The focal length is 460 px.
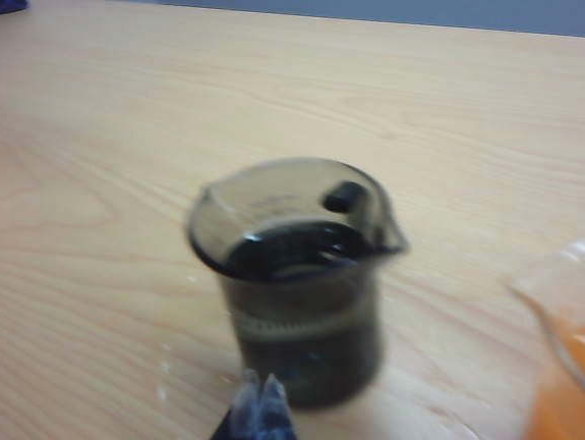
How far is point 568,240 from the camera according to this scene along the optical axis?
20.0 cm

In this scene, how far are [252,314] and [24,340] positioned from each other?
11.4cm

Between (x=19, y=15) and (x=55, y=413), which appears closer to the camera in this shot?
(x=55, y=413)

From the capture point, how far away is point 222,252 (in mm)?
140

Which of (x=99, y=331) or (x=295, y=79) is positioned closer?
(x=99, y=331)

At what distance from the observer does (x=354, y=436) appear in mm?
143

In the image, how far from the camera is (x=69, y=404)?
0.16 m

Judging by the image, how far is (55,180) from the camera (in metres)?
0.29

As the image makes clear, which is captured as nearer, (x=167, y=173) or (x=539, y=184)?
(x=539, y=184)

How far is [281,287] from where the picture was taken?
11.7 centimetres

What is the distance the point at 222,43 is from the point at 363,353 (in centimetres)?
42.2

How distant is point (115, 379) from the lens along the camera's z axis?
17.0cm

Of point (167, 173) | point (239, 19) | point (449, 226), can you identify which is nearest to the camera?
point (449, 226)

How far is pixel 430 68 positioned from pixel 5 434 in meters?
0.36

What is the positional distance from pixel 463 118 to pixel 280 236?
0.20 m

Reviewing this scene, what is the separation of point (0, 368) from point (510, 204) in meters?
0.23

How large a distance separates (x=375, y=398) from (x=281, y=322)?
0.162 feet

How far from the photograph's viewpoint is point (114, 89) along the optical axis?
1.348 feet

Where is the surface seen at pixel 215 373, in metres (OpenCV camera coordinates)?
(-0.027, 0.054, 0.167)

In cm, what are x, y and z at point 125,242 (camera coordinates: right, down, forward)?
(-8.3, 1.1, 23.3)

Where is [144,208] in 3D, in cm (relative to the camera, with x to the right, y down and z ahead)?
(-8.1, -0.6, 25.6)

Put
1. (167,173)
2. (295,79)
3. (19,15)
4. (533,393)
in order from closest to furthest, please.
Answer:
1. (533,393)
2. (167,173)
3. (295,79)
4. (19,15)

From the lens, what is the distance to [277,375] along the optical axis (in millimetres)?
145
